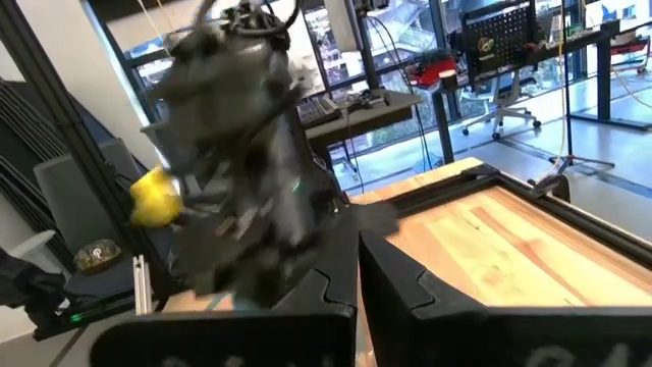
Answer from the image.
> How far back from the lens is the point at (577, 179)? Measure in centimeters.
216.4 cm
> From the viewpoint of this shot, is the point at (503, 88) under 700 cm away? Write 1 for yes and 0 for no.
1
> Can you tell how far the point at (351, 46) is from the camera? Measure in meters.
1.081 m
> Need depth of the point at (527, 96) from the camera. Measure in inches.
141.2 in
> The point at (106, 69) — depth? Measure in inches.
118.5 in
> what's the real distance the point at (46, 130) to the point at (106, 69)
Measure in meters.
0.936 m
